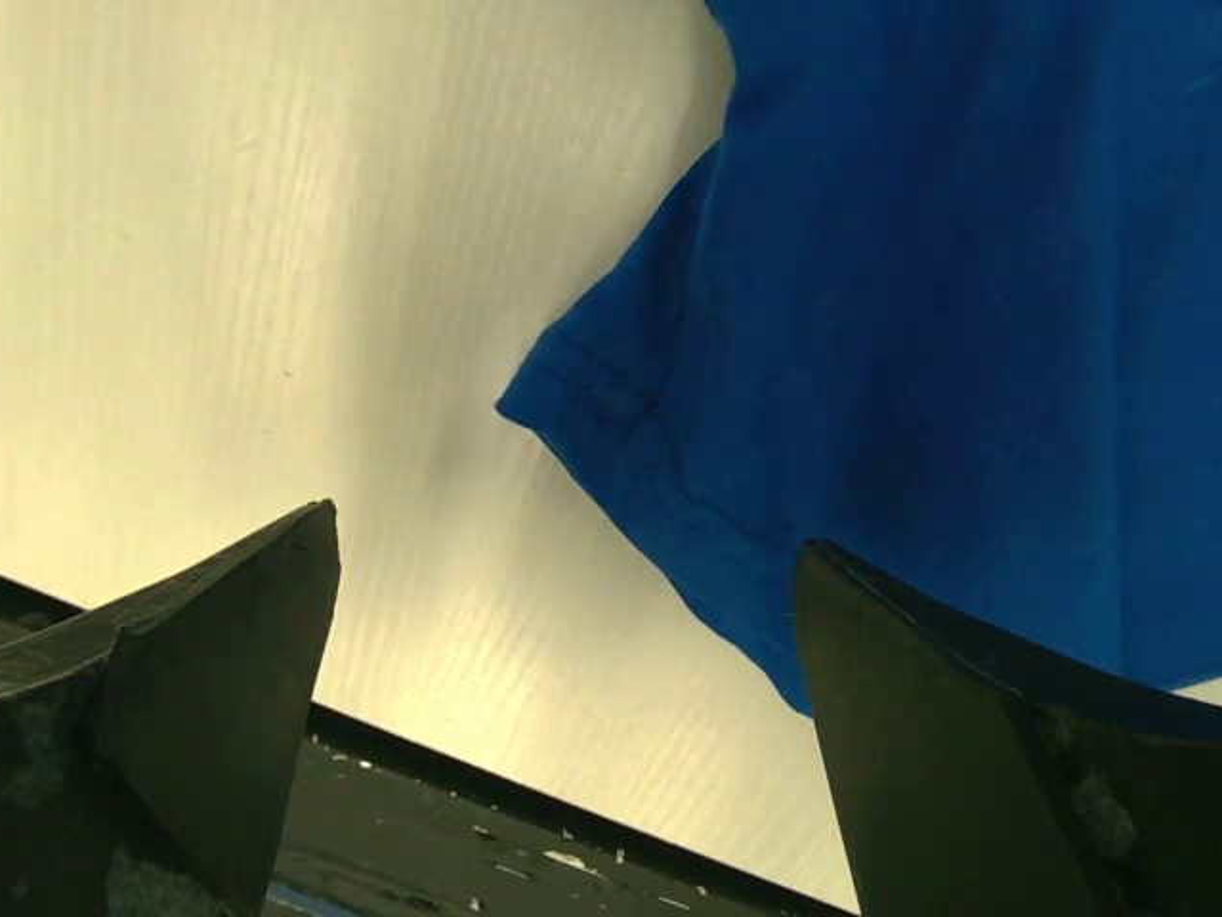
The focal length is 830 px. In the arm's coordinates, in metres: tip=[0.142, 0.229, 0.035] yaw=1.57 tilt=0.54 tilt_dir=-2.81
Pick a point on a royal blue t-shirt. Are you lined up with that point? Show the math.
Royal blue t-shirt: pixel (969, 342)
Going straight down, the gripper lands at: (579, 501)
Error right in the image ≈ 0.069 m
Error up in the image ≈ 0.037 m
Image right, in the arm's axes = (cos(yaw), sin(yaw)) = (cos(1.57), sin(1.57)) = (0.001, 1.000)
Image up, in the arm's axes = (-sin(yaw), cos(yaw)) = (-1.000, 0.001)
Move = error right * image right + error up * image up = 0.069 * (0.001, 1.000) + 0.037 * (-1.000, 0.001) = (-0.037, 0.069) m
Target = tip + move = (0.142, 0.229) + (-0.037, 0.069) = (0.105, 0.298) m
Distance to move = sqrt((-0.037)^2 + 0.069^2) = 0.078 m
Lined up (within 0.02 m)? 0.078 >= 0.02, so no
